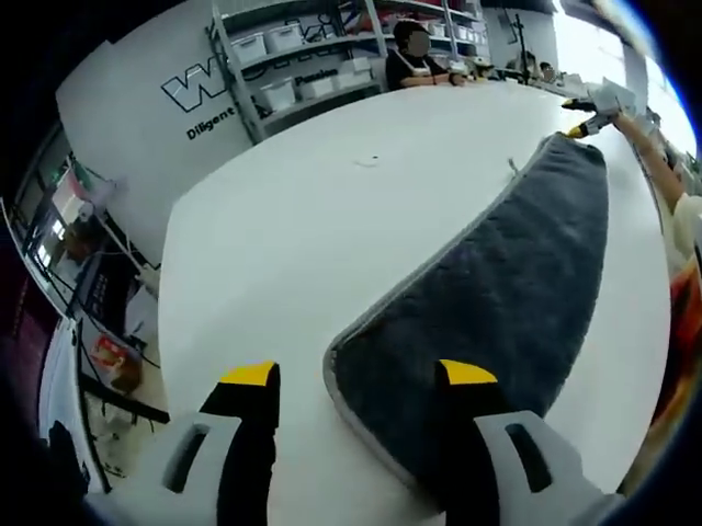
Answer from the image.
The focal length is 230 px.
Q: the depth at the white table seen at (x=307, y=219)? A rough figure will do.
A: Approximately 0.33 m.
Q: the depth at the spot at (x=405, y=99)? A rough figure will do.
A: Approximately 0.74 m.
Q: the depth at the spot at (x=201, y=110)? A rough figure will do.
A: Approximately 1.54 m.
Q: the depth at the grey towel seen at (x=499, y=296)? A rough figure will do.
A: Approximately 0.18 m.
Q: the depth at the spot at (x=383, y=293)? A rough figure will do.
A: Approximately 0.22 m.
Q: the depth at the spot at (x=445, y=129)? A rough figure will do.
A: Approximately 0.45 m.
